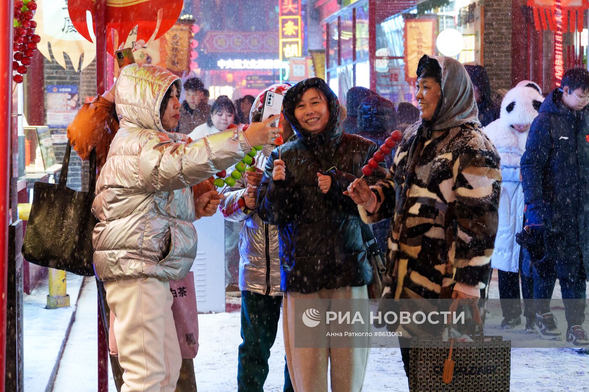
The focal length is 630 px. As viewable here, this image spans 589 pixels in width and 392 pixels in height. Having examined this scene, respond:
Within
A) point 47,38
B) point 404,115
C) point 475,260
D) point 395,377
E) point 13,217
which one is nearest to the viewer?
point 475,260

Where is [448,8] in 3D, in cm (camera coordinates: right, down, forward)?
(288, -353, 1181)

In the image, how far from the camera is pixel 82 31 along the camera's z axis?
298 cm

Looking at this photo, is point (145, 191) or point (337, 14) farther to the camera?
point (337, 14)

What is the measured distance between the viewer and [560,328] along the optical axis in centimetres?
494

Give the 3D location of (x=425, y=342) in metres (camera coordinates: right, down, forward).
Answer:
(0.47, 0.52, 2.24)

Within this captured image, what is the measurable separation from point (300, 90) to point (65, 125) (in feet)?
27.0

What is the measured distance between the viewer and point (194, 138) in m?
6.12

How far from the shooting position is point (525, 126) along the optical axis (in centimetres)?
489

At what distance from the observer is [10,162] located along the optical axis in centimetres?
238

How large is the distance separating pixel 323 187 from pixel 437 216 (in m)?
0.47

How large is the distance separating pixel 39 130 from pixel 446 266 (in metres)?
5.37

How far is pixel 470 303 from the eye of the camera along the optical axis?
228 centimetres

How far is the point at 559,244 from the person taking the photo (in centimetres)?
433

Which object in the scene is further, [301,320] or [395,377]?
[395,377]

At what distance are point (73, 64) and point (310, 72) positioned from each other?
52.3 feet

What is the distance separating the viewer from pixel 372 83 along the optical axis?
449 inches

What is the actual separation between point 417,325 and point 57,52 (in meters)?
4.77

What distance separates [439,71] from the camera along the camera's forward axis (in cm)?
239

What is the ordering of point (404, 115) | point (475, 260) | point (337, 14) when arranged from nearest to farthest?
point (475, 260) < point (404, 115) < point (337, 14)

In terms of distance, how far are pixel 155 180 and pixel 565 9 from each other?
8.73m

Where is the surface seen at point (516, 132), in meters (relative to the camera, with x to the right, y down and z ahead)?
(1.74, -0.50, 4.94)

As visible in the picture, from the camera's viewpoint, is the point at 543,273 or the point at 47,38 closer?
the point at 543,273
